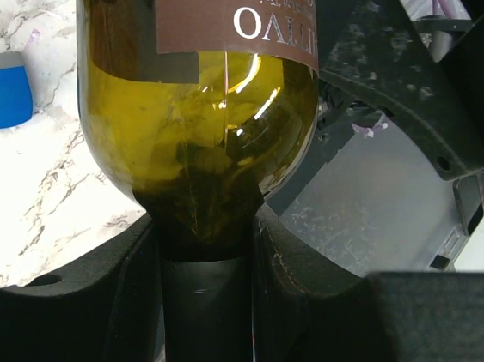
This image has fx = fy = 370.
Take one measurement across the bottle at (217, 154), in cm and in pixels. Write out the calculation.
True size ≈ 6.1 cm
Opposite edges: (94, 156), (304, 153)
Apparent size = √((304 − 94)² + (156 − 153)²) = 210 px
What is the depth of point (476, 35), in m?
0.136
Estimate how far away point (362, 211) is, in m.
0.566
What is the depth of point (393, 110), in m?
0.159
